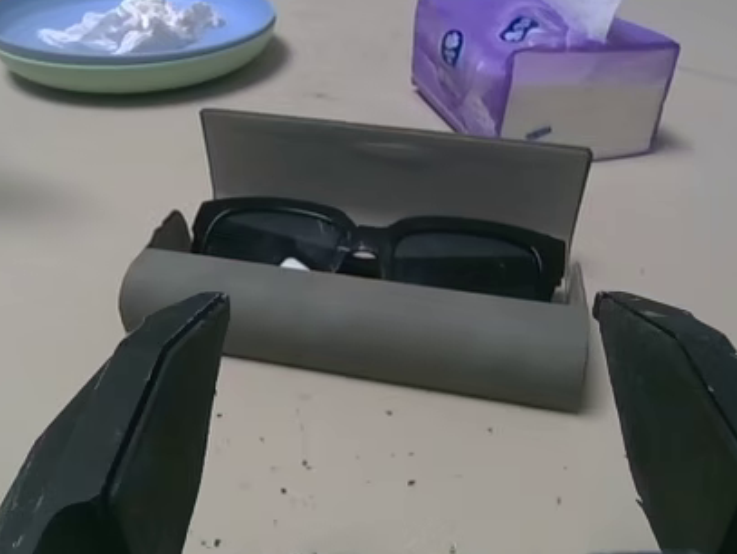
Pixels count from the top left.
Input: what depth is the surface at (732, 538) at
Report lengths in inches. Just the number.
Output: 3.3
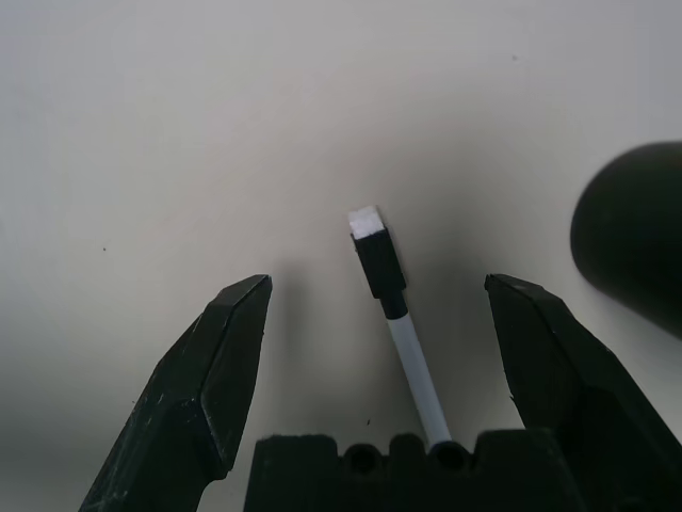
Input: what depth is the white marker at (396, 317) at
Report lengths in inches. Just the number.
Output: 6.2
